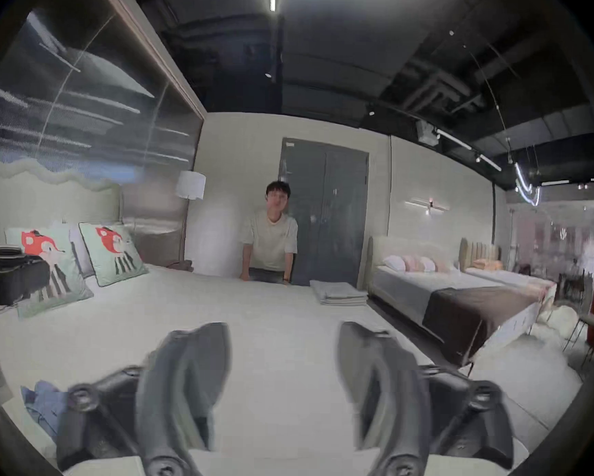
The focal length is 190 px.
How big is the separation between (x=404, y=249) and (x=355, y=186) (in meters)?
1.29

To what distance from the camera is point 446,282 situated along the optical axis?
177.5cm

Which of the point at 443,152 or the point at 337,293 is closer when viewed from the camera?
the point at 337,293

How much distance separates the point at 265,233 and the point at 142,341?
1134 millimetres

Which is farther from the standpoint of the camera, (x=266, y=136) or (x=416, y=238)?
(x=416, y=238)

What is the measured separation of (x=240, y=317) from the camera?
74.4 centimetres

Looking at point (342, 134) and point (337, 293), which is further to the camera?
point (342, 134)

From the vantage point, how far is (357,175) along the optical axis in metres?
2.95

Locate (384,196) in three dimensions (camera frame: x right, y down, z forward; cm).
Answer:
(146.1, -69.2, 300.7)

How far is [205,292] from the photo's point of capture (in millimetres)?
943

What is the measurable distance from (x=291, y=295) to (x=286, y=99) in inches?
105.58

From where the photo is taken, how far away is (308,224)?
2.88 m

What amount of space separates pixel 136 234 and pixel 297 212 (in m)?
2.13

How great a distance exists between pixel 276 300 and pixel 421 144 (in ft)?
13.06

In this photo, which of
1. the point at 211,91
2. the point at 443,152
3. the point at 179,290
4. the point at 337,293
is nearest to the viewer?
the point at 179,290

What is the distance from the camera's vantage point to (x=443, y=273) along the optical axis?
243.1cm

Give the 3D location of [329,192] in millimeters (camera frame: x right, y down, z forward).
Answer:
(495, -687, 2906)

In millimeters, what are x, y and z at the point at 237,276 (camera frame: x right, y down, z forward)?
(-875, 577, 2758)

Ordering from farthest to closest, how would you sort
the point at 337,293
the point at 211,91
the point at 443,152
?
1. the point at 443,152
2. the point at 211,91
3. the point at 337,293

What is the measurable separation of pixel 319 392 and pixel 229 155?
3045mm

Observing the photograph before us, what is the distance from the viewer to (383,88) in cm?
180.5

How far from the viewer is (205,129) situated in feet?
8.62

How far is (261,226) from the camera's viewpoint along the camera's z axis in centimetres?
146.7
